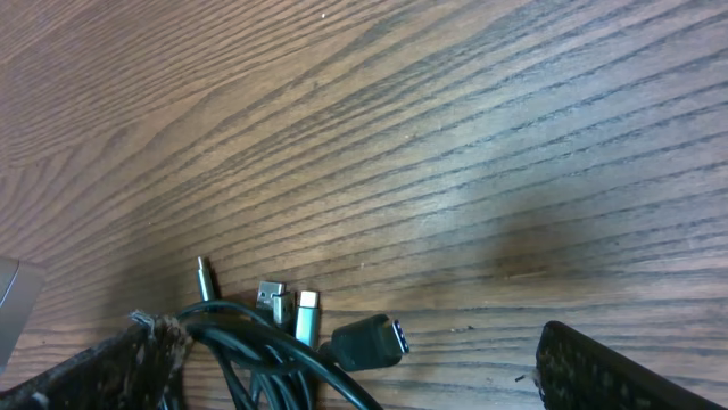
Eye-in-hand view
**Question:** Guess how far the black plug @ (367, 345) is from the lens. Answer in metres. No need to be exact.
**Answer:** 0.10 m.

